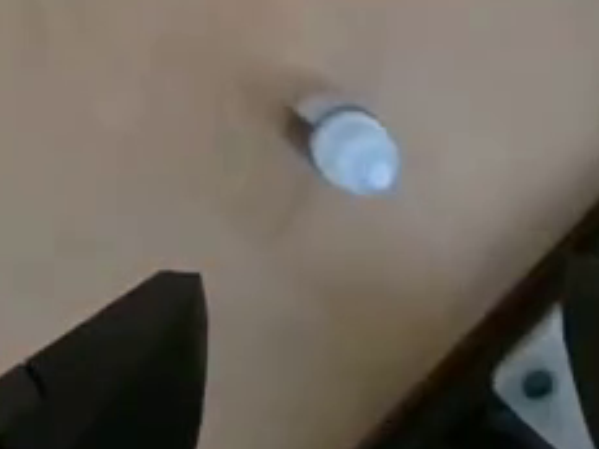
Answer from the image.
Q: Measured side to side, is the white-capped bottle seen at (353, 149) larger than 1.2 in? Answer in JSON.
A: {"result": false}
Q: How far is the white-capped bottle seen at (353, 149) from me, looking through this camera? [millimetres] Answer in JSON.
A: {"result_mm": 218}
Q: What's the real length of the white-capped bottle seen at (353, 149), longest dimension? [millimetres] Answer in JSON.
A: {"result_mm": 34}
